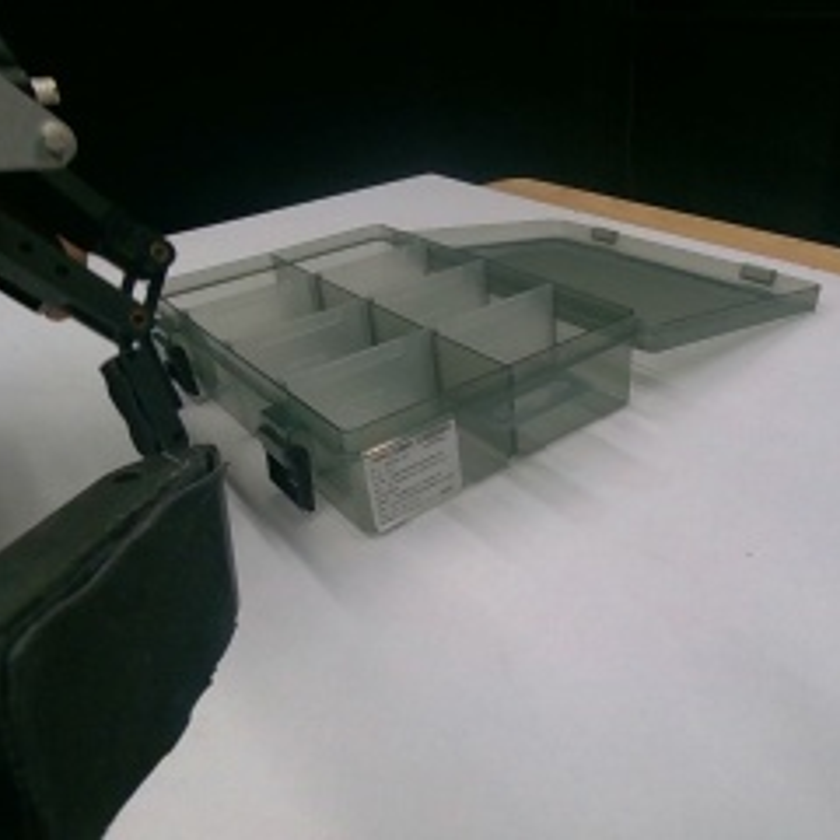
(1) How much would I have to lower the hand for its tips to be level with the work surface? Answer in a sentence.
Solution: I'd estimate 9 cm.
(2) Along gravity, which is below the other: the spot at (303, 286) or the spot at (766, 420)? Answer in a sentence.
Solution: It's the spot at (766, 420).
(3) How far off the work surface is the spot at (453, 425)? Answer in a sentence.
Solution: It's 3 cm up.
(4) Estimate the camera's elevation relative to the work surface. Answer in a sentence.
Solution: It's 16 cm up.
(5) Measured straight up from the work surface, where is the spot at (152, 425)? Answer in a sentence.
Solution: It's 4 cm up.
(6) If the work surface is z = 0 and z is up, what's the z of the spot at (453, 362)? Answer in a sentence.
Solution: Its height is 3 cm.
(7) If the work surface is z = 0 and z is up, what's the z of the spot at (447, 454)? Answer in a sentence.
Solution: Its height is 2 cm.
